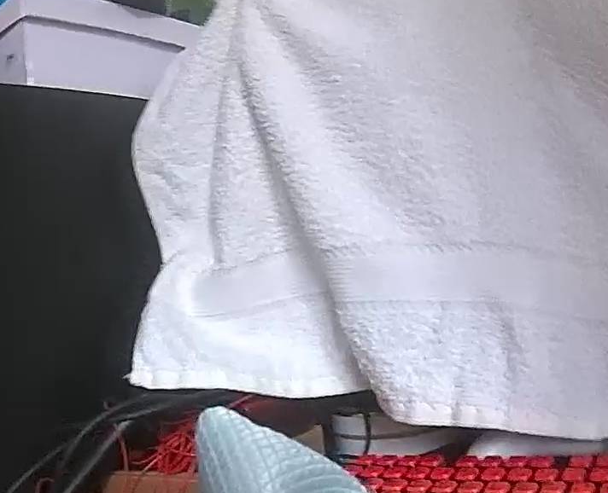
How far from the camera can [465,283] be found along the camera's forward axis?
440 mm

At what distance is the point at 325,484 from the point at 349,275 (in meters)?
0.335

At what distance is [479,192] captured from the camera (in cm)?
44.0

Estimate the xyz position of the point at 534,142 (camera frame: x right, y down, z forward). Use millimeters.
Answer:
(162, -81, 432)

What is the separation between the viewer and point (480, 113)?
444 millimetres

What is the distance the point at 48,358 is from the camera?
0.494 meters

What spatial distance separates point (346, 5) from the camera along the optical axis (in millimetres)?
491

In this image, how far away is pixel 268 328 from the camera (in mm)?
527

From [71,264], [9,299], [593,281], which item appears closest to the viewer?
[593,281]

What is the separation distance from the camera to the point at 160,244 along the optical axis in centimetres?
58.8

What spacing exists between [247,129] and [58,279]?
20.3cm

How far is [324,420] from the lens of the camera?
0.581m

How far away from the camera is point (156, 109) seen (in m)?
0.590

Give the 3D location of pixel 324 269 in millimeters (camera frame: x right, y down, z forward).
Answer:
(16, 18, 480)

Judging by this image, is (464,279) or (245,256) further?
(245,256)

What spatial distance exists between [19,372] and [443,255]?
34.0 centimetres

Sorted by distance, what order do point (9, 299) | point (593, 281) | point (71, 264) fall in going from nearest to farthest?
point (593, 281), point (9, 299), point (71, 264)

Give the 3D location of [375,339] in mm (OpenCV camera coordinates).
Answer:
(52, 67, 458)

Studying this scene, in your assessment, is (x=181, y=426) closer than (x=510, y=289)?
No

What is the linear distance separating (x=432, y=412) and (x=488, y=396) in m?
0.043

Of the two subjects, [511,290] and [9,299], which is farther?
[9,299]

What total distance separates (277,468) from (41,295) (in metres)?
0.428

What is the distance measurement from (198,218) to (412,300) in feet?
0.716
